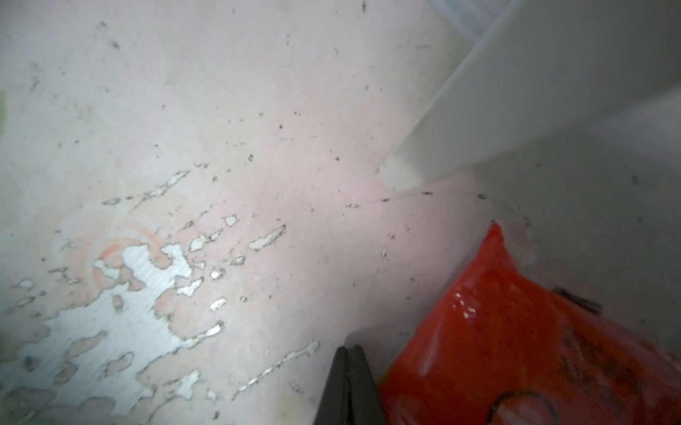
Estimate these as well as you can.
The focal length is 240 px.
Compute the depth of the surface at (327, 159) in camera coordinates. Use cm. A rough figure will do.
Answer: 10
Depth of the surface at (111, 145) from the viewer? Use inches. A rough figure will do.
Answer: 4
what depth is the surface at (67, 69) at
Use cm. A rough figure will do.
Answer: 10
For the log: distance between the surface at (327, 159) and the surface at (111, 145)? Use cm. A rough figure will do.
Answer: 9
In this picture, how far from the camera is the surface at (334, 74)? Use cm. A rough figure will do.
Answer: 10
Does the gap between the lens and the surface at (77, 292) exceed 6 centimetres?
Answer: yep
